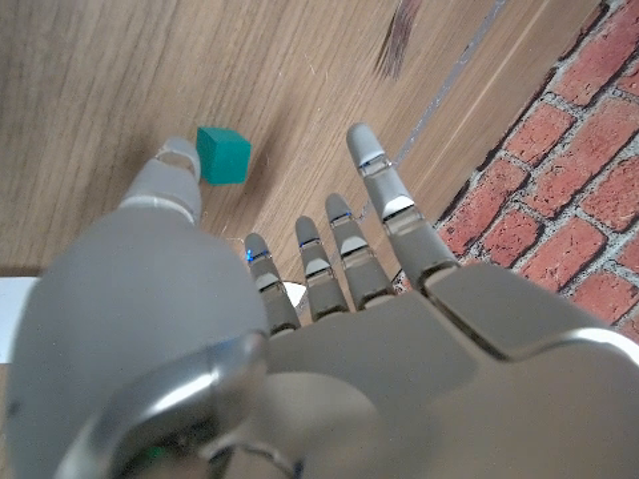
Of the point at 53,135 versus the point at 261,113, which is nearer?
the point at 53,135

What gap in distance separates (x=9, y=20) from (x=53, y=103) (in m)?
0.03

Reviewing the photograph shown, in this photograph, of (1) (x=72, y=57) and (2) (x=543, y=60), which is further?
(2) (x=543, y=60)

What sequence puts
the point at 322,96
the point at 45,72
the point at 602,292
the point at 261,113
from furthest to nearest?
the point at 602,292 → the point at 322,96 → the point at 261,113 → the point at 45,72

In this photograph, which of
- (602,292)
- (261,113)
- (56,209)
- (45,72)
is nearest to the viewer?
(45,72)

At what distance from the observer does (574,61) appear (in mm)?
512

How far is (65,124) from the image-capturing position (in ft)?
0.45

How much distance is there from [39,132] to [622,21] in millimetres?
726

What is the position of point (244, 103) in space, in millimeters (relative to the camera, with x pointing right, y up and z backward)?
(-51, 83, -196)

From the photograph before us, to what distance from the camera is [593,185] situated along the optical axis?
48.4 centimetres

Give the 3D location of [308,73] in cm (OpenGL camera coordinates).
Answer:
(-0.9, 11.0, -21.7)

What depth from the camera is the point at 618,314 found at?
17.90 inches

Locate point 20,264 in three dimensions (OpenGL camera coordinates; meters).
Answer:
(-0.172, -0.013, -0.157)

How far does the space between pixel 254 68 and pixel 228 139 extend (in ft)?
0.15

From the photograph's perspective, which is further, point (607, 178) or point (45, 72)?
point (607, 178)

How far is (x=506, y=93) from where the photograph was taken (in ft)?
1.52

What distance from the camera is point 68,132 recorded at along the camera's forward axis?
14.1 cm

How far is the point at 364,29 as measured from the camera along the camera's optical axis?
0.23 meters

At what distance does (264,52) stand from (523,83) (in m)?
0.46

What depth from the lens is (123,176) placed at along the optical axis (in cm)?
16.9

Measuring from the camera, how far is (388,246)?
0.51m

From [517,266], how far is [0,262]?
2.054 ft

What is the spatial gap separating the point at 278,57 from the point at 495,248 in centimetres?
49.4
